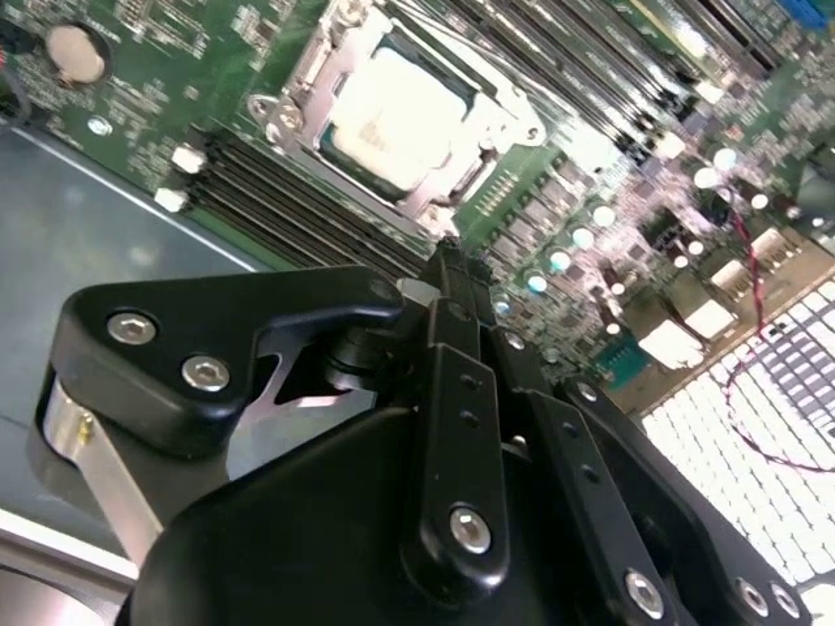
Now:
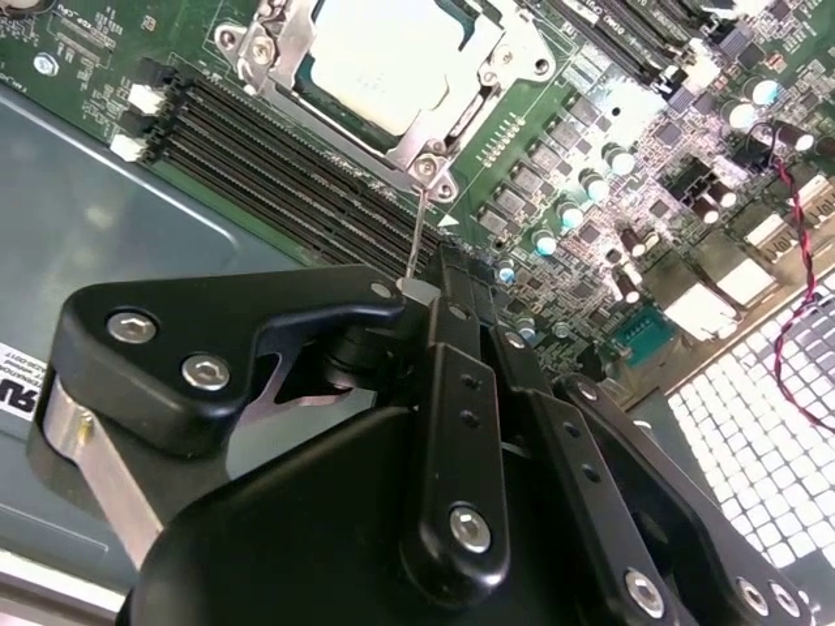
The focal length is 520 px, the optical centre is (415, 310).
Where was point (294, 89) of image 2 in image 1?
[316, 150]
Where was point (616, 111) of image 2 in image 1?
[598, 170]
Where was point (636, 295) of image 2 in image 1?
[615, 327]
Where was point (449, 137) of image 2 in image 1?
[452, 192]
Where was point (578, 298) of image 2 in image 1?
[566, 327]
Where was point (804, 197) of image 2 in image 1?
[758, 248]
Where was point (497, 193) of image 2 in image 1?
[494, 238]
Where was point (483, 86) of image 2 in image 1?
[482, 150]
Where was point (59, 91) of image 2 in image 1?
[110, 148]
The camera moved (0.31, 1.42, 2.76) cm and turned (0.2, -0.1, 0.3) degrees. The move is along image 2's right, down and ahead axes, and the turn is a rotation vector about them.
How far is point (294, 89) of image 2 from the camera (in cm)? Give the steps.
Match in image 1: (316, 150)
Lens distortion: small
Corrected for the turn = (316, 150) rotated by (-0.2, 0.1, -0.3) degrees = (316, 153)
Disparity in y = 153 - 89 = 64 px
Pixels from centre = 153 - 310 = -157 px
Depth = (focal length × move down - pixels from centre × move ahead) / disparity = (520 × 1.42 - (-157) × 2.76) / 64 = (738.4 - (-433.32)) / 64 = 1171.72 / 64 = 18.3 cm
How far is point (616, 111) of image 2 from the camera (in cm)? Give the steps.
Match in image 1: (598, 170)
Lens distortion: small
Corrected for the turn = (598, 170) rotated by (-0.2, 0.1, -0.3) degrees = (598, 171)
Disparity in y = 171 - 111 = 60 px
Pixels from centre = 171 - 310 = -139 px
Depth = (focal length × move down - pixels from centre × move ahead) / disparity = (520 × 1.42 - (-139) × 2.76) / 60 = (738.4 - (-383.64)) / 60 = 1122.04 / 60 = 18.7 cm
